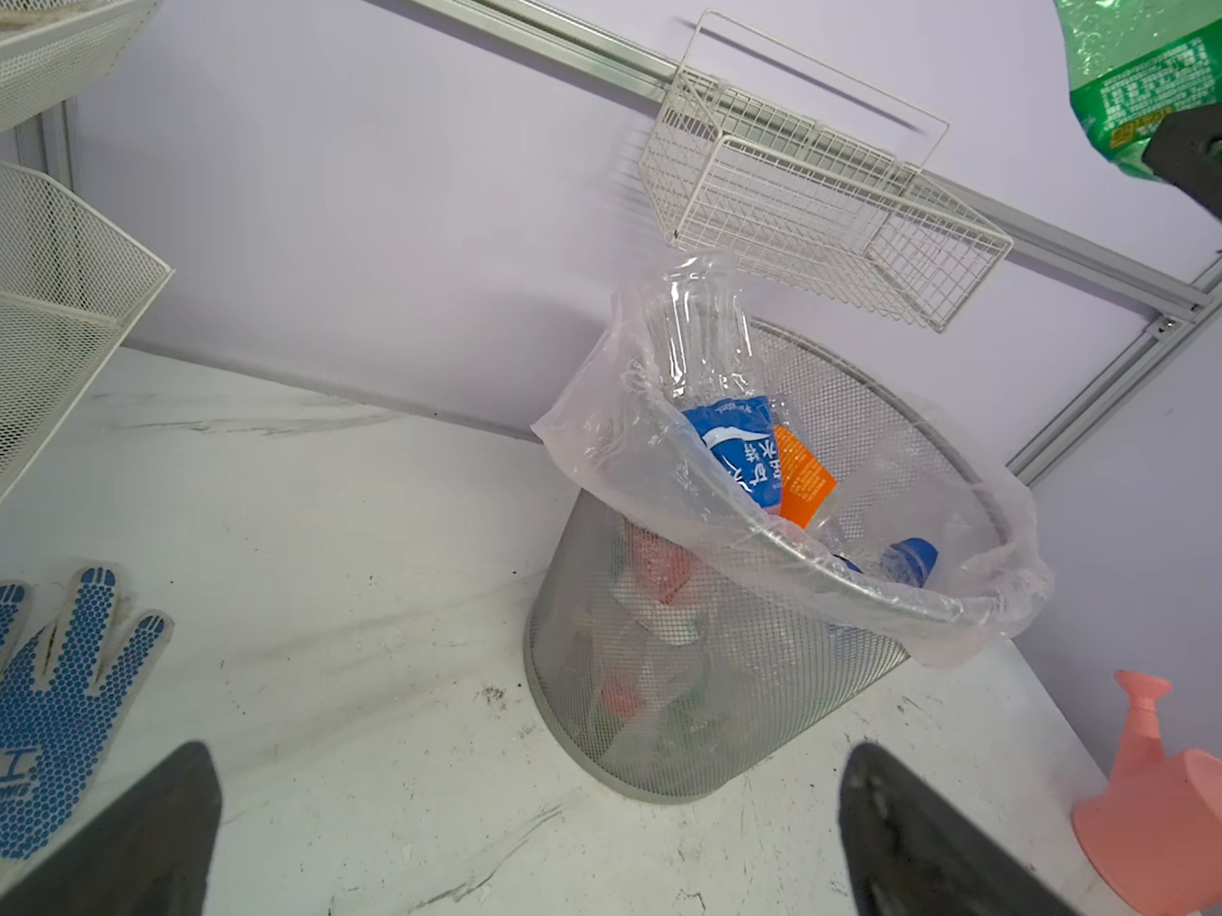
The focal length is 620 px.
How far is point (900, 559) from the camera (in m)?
0.41
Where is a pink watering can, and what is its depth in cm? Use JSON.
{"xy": [1187, 839], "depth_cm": 52.5}
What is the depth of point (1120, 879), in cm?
56.4
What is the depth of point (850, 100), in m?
0.57
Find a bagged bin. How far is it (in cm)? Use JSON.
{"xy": [707, 630], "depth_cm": 35.3}
